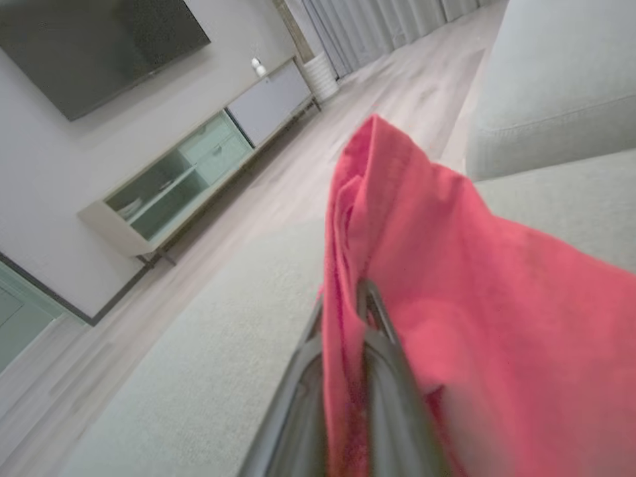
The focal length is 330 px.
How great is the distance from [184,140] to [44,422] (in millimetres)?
1581

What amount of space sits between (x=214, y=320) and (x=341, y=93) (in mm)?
3281

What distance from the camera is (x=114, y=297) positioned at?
2.019m

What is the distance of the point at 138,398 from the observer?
14.15 inches

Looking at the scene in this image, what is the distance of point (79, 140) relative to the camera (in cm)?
199.2

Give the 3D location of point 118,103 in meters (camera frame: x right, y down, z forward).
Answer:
(-1.230, -0.830, 2.167)

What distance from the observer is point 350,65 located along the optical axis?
3.819m

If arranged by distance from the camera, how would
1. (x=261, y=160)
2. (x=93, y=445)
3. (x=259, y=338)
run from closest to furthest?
(x=259, y=338), (x=93, y=445), (x=261, y=160)

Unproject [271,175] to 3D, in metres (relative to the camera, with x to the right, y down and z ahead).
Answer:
(-0.316, -0.431, 2.326)

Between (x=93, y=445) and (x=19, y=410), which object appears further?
(x=19, y=410)

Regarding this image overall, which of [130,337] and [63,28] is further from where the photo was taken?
[63,28]

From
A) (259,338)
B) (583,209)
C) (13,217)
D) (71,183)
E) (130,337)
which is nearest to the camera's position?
(583,209)

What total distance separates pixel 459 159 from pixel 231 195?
5.939 ft

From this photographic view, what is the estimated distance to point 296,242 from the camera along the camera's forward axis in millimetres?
441

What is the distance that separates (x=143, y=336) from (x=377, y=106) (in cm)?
189.2

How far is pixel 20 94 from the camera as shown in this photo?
5.946 feet

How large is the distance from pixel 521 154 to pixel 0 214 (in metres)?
2.251

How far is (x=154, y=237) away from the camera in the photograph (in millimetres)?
1927

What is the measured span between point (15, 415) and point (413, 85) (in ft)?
9.516

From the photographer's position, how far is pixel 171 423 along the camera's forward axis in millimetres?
287

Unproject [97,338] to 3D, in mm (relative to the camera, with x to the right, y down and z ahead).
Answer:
(-1167, 535, 1774)

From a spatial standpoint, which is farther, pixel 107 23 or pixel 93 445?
pixel 107 23

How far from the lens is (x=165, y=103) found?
2.394 m
